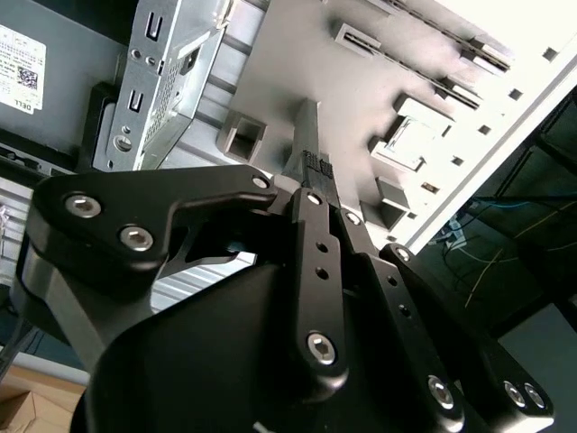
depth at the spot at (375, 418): 6.7 centimetres
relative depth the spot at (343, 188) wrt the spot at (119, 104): 21.7 centimetres
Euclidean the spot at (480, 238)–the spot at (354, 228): 152.2 centimetres
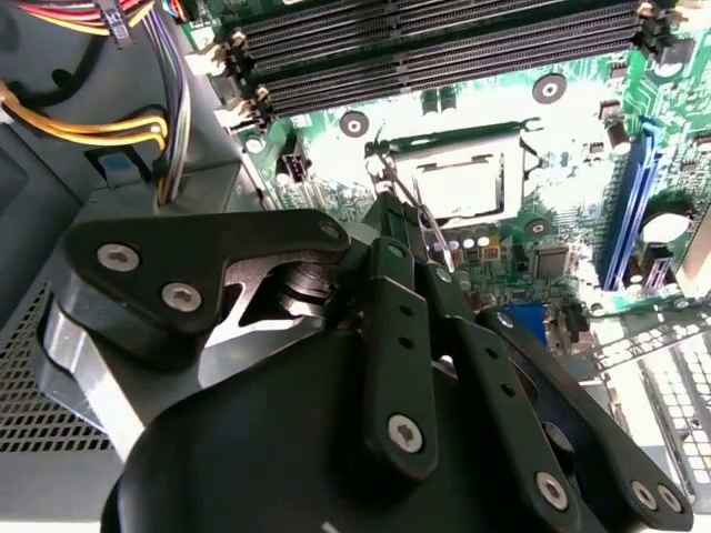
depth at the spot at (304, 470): 6.1 centimetres
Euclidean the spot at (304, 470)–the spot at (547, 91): 15.9 centimetres
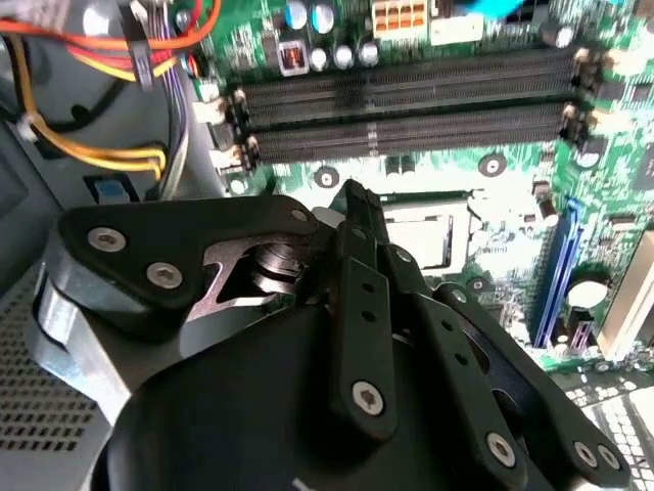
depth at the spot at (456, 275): 22.3 centimetres
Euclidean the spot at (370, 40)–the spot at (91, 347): 13.1 centimetres
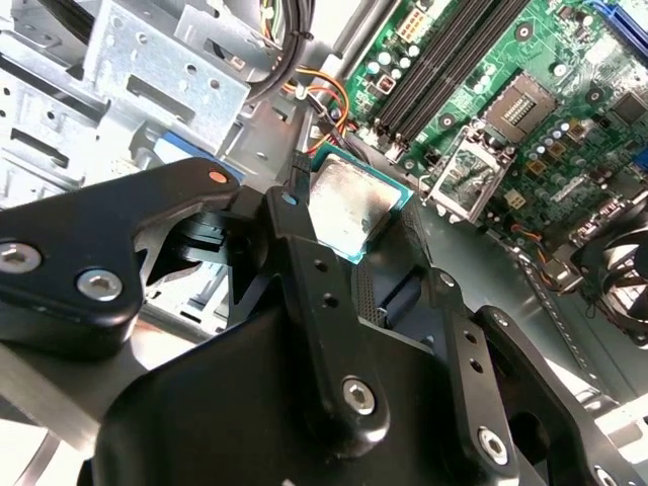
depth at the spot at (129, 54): 15.4 centimetres
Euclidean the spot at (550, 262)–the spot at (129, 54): 34.1 centimetres
